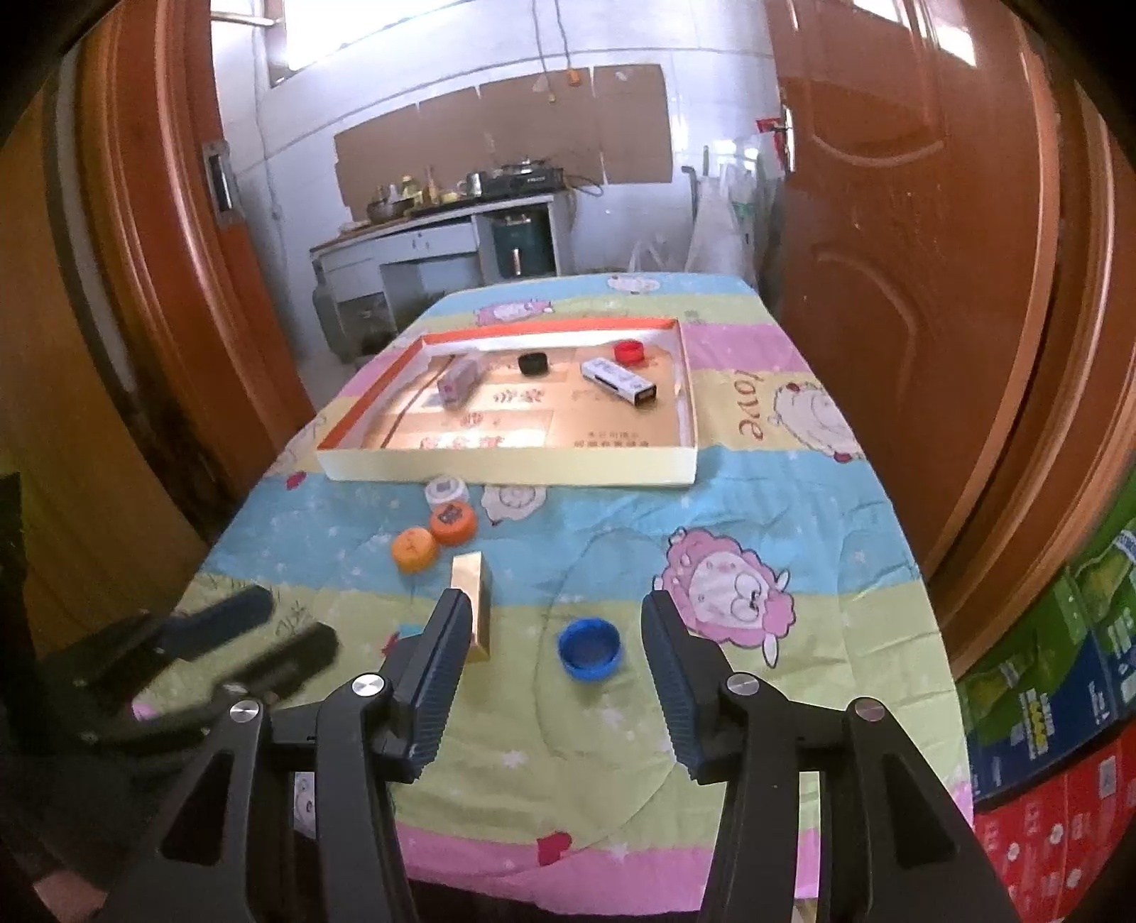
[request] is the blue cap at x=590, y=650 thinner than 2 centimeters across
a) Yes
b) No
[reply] b
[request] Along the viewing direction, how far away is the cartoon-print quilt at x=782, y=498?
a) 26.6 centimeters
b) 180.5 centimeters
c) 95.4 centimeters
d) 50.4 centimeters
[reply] a
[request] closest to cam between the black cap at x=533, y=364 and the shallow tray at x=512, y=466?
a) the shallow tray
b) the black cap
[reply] a
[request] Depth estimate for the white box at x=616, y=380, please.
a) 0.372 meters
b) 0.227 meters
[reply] a
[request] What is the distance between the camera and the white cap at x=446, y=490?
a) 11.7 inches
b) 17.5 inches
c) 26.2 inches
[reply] a
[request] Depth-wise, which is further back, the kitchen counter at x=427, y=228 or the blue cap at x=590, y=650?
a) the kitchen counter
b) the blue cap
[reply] a
